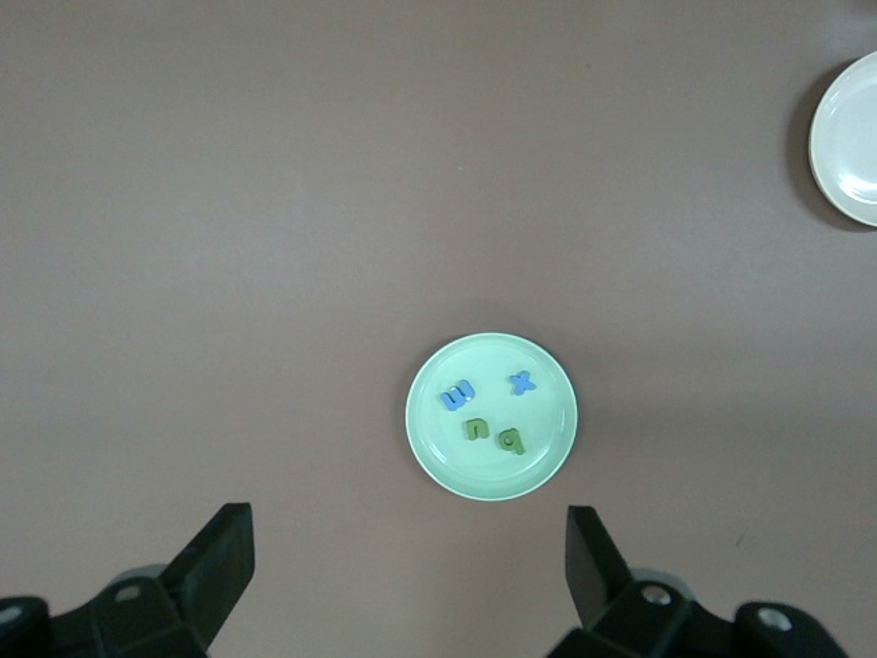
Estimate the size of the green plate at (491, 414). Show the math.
Actual size ≈ 19.9 cm
Edges: (406, 416), (576, 416)
Size in the image = 576 − 406 = 170 px
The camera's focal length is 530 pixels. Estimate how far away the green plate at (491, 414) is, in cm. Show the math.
Depth = focal length × actual size ÷ size in the image = 530 × 19.9 ÷ 170 = 62.0 cm
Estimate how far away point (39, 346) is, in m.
0.641
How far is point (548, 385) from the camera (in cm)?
63.2
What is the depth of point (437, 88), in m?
0.611
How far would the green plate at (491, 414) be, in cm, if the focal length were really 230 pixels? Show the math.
Depth = focal length × actual size ÷ size in the image = 230 × 19.9 ÷ 170 = 26.9 cm
